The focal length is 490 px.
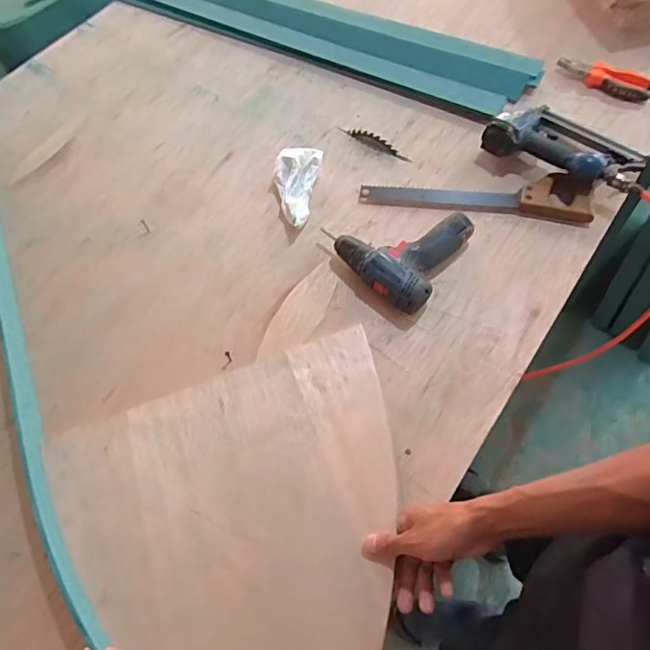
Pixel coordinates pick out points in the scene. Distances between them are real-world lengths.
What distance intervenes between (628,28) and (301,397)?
0.981m

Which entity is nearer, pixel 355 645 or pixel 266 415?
pixel 355 645

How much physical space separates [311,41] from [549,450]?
1222 mm

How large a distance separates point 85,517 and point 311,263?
0.477m

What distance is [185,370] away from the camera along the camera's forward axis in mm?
682

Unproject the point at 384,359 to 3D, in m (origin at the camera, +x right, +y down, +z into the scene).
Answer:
(0.085, 0.049, 0.704)

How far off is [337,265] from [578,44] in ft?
2.213

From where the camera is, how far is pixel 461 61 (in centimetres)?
96.1

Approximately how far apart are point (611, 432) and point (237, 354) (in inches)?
48.26

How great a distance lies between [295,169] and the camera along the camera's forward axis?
845 millimetres

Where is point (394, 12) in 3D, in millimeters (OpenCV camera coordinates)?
(166, -753, 1184)

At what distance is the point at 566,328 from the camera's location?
1.547m

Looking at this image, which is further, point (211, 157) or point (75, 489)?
point (211, 157)

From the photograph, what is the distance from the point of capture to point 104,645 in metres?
0.514

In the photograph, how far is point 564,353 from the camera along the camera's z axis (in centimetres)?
155.3

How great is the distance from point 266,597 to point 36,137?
0.939 metres

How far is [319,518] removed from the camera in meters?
0.577

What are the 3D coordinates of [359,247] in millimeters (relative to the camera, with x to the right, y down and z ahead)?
(51, -117, 737)

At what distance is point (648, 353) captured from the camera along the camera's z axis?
149.0cm

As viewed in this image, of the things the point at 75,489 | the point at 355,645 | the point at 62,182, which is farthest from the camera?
the point at 62,182

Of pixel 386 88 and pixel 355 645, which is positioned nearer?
pixel 355 645

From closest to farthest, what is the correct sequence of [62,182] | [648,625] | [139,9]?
[648,625] → [62,182] → [139,9]

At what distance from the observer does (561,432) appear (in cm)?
142.4
